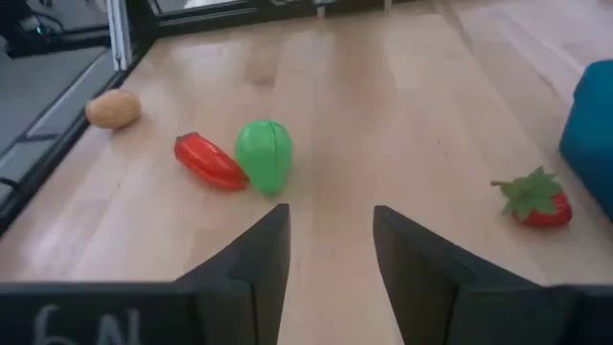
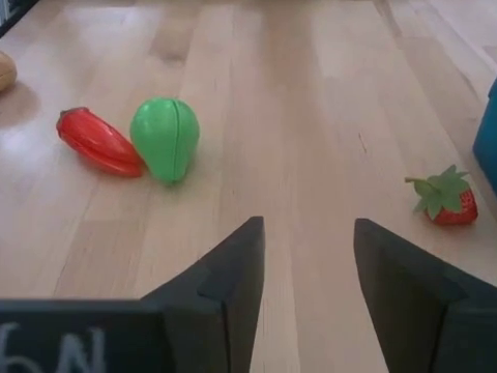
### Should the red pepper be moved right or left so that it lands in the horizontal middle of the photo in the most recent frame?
right

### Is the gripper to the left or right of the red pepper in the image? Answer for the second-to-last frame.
right

